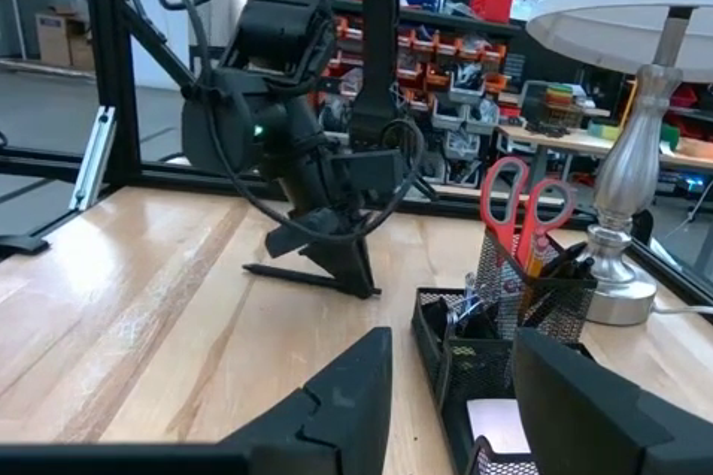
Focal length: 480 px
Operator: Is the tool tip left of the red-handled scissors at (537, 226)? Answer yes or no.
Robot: yes
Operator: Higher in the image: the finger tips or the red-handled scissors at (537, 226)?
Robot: the red-handled scissors at (537, 226)
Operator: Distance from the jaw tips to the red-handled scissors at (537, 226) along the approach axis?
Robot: 29.5 cm
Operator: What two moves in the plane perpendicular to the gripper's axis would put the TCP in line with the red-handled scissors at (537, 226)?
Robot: right by 10.1 cm, then down by 5.8 cm
